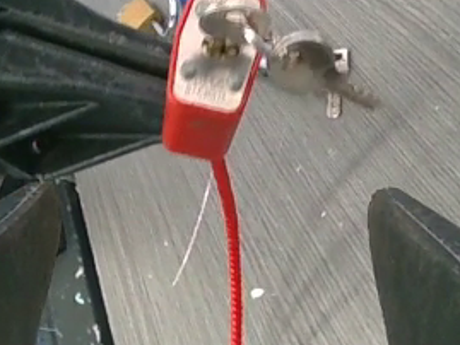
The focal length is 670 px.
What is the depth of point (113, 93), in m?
0.188
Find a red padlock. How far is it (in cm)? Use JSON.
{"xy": [206, 93], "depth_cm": 14.6}
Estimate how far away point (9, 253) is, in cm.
11.6
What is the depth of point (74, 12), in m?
0.193
